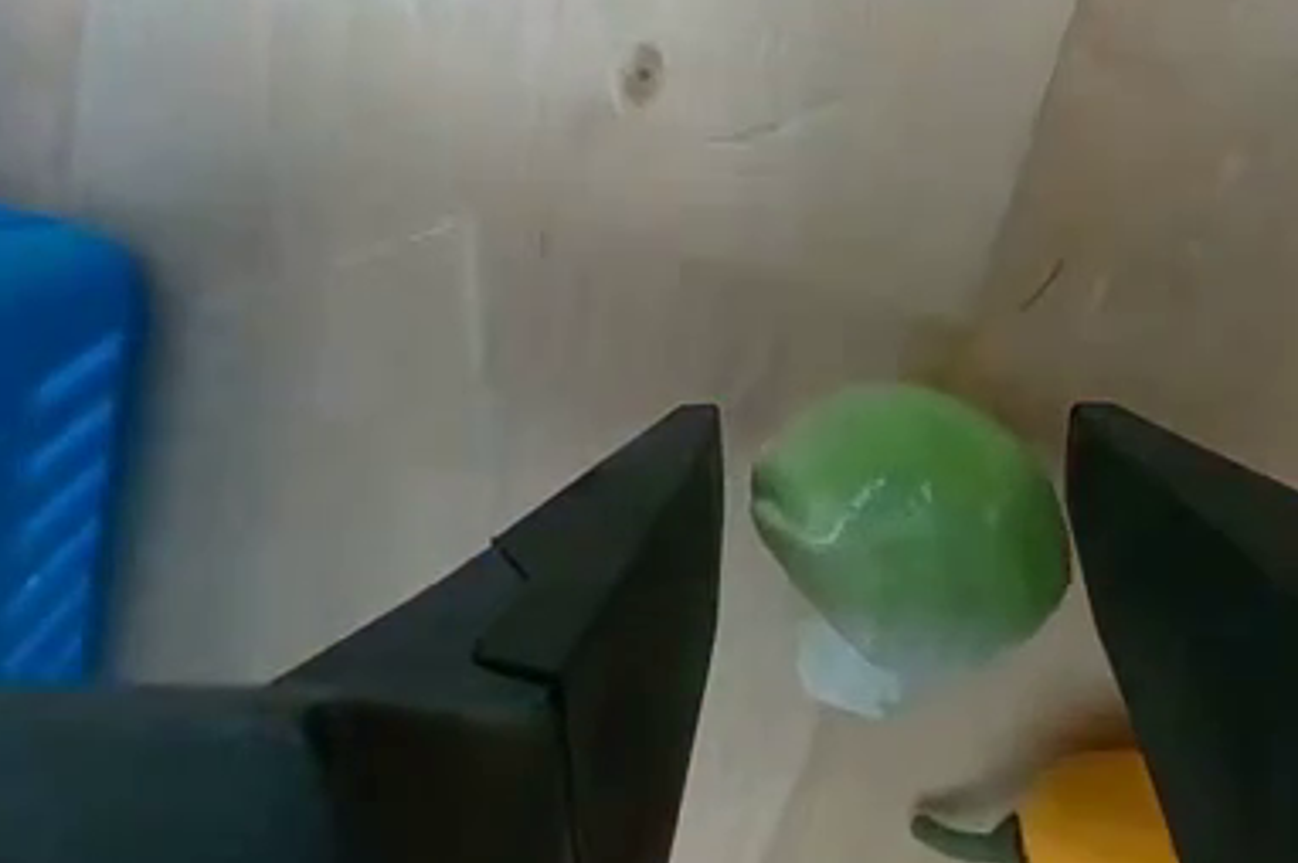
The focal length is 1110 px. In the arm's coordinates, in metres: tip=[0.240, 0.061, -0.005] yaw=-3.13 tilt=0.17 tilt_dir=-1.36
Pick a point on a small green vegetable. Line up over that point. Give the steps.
Small green vegetable: pixel (912, 524)
Where the gripper would land: (899, 474)
Error right in the picture ≈ 0.000 m
Error up in the picture ≈ 0.002 m
Picture right, in the arm's axes = (cos(yaw), sin(yaw)) = (cos(-3.13), sin(-3.13)) = (-1.000, -0.012)
Picture up, in the arm's axes = (-sin(yaw), cos(yaw)) = (0.012, -1.000)
Move = error right * picture right + error up * picture up = 0.000 * (-1.000, -0.012) + 0.002 * (0.012, -1.000) = (0.000, -0.002) m
New position = tip + move = (0.240, 0.061) + (0.000, -0.002) = (0.240, 0.059) m
Length of the move = sqrt(0.000^2 + (-0.002)^2) = 0.002 m
Lined up before the move (within 0.02 m)? 0.002 < 0.02, so yes
